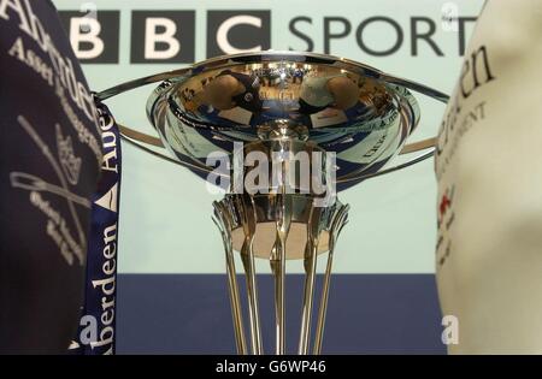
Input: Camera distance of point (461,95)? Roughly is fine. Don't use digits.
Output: one hundred twenty-six centimetres
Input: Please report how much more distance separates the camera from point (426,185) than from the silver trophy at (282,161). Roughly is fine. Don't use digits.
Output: fifty-nine centimetres
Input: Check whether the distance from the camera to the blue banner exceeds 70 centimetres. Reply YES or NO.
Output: YES
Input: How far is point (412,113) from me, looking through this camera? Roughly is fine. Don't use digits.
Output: one hundred eighty-six centimetres
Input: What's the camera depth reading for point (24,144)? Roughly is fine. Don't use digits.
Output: one hundred twenty-one centimetres
